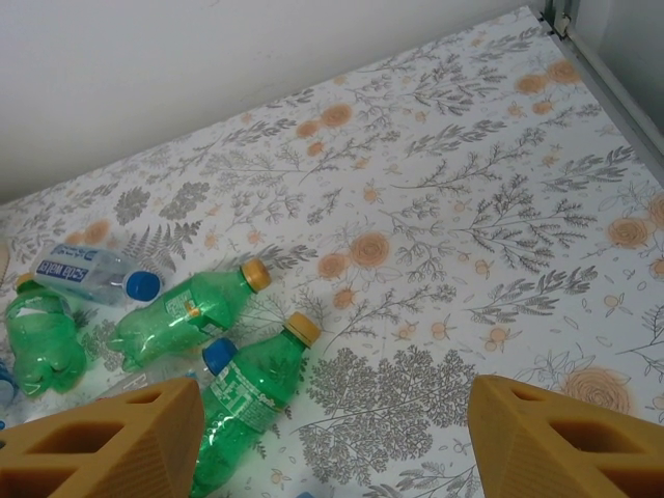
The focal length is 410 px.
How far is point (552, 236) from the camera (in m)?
0.357
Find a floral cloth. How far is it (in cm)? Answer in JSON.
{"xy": [443, 201], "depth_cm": 40.7}
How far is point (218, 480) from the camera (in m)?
0.320
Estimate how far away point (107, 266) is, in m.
0.442
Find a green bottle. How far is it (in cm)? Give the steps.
Location: (254, 388)
Endpoints: (215, 380), (271, 425)
Size in pixels = sqrt((271 - 215)^2 + (425 - 380)^2) = 72 px
Real size ≈ 5.7 cm
Depth = focal length * real size / size in pixels = 410 * 5.7 / 72 = 32.5 cm
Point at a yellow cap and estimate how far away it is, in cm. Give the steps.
Location: (298, 324)
Endpoints: (290, 317), (316, 339)
Size in pixels = sqrt((316 - 290)^2 + (339 - 317)^2) = 34 px
Real size ≈ 2.8 cm
Depth = focal length * real size / size in pixels = 410 * 2.8 / 34 = 33.8 cm
